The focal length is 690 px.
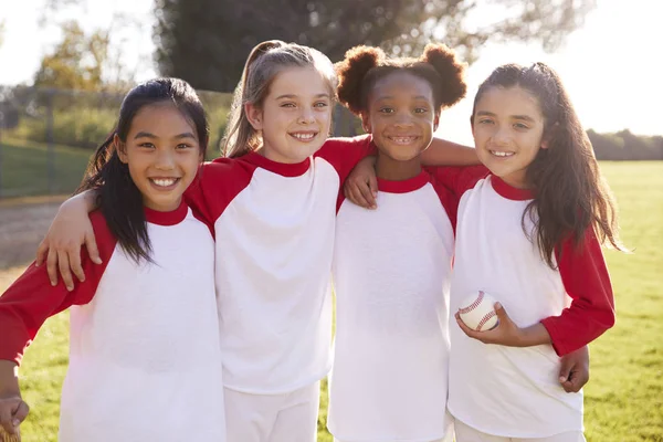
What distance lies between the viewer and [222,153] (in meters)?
3.12

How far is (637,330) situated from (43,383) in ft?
16.7

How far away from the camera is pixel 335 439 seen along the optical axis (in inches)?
111

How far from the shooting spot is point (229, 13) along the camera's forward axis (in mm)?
18578

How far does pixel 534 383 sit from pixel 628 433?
2.05 metres

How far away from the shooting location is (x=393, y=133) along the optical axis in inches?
108

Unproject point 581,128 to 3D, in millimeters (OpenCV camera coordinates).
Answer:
(946, -349, 2611)

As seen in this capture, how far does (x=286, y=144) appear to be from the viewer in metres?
2.66

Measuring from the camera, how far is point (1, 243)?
10.2 metres

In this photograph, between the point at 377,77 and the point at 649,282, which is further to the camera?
the point at 649,282

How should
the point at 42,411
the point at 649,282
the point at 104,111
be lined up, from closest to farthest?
the point at 42,411 < the point at 649,282 < the point at 104,111

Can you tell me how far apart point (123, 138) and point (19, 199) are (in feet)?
46.7

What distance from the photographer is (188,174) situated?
7.86 ft

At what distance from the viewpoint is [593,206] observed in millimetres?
2479

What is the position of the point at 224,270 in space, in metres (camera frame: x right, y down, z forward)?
(-0.39, 0.18, 2.51)

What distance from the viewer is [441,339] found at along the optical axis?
2.73 m

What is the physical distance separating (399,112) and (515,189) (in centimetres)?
57

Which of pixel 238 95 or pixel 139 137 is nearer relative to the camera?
pixel 139 137

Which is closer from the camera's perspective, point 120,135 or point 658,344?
point 120,135

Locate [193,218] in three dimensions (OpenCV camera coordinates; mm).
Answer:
(-493, -10, 2473)

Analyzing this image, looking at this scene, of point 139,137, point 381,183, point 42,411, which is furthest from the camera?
point 42,411

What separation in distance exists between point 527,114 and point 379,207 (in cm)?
68

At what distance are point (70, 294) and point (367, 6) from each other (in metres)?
17.2
